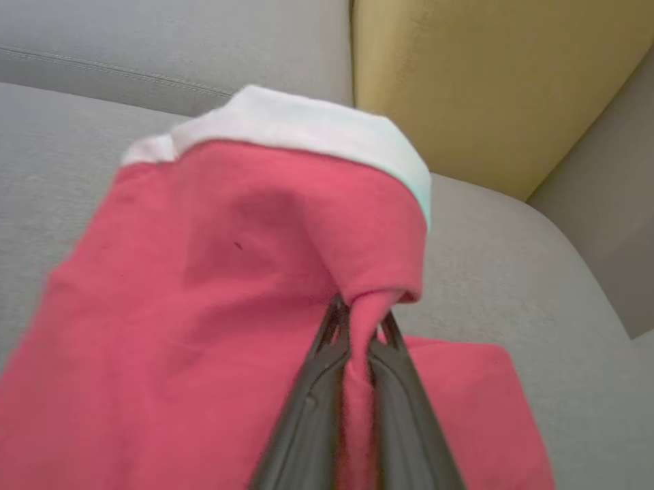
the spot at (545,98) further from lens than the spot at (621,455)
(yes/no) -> Yes.
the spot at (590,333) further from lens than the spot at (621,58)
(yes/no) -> No.
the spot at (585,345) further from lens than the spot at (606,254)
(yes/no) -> No.
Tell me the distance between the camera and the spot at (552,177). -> It's about 48.8 centimetres away.
